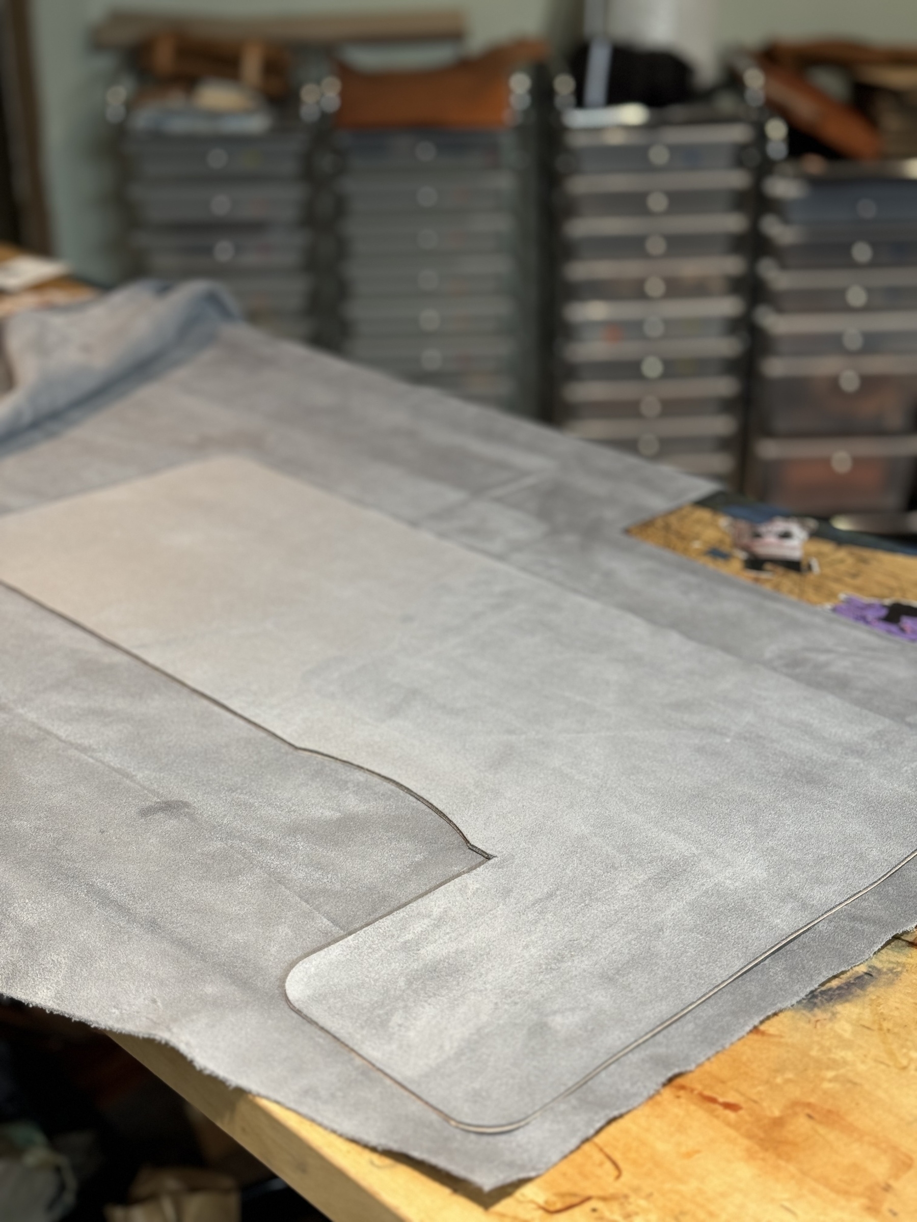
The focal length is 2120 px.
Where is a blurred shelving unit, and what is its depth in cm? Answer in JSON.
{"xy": [654, 278], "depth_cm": 361.8}
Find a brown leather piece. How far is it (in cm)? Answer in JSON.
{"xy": [437, 90], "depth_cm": 353.7}
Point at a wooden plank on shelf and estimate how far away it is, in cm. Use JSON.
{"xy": [288, 27], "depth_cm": 365.1}
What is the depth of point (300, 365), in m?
2.60
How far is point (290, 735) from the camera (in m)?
2.01
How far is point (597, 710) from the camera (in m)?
2.03
